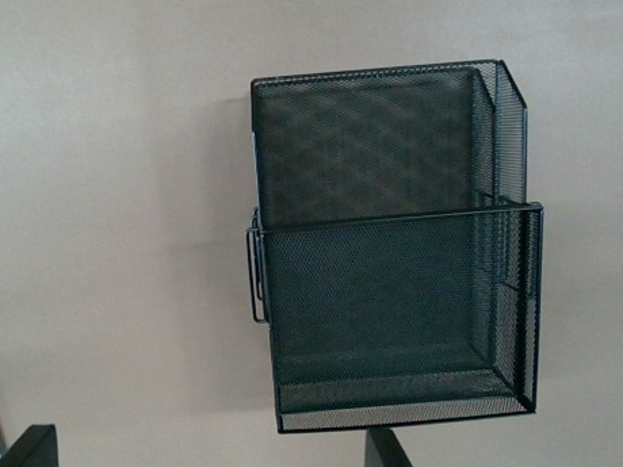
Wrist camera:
### Would the basket at (415,249) be on the right or left hand side of a person looking over the camera's shoulder?
right

### Within the frame, could more equal-width items be lined up side by side to the left of the basket at (415,249) than to its right?
yes

